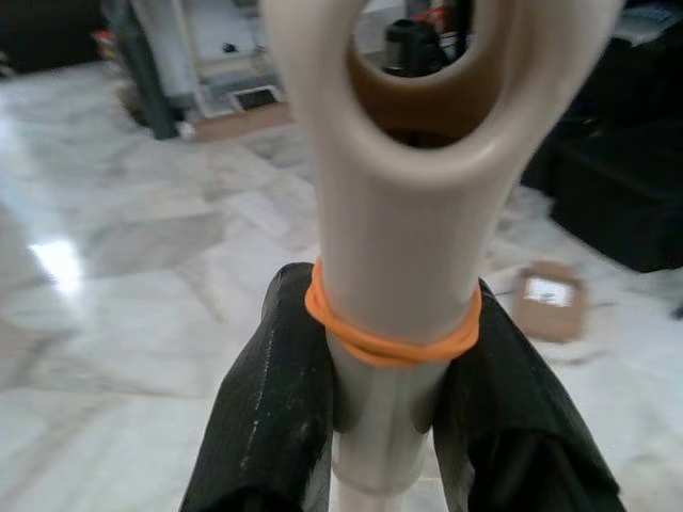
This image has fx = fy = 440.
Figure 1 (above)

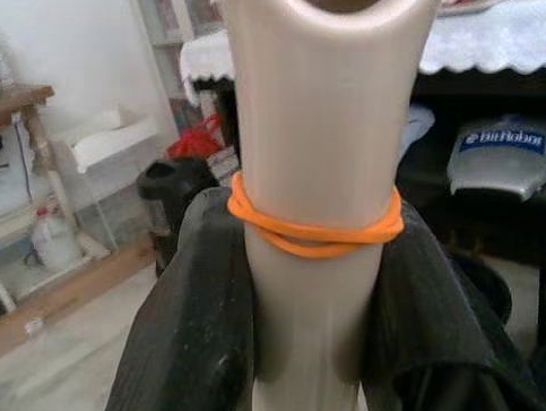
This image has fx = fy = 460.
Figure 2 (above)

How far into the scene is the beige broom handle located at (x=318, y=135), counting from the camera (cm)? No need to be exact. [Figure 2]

6 cm

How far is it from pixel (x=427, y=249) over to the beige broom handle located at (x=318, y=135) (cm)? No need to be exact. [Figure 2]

3 cm

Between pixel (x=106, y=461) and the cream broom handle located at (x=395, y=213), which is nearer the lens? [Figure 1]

The cream broom handle located at (x=395, y=213)

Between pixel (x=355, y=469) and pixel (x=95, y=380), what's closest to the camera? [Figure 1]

Pixel (x=355, y=469)

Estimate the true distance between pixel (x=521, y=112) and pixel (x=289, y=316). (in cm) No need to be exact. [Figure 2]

102 cm

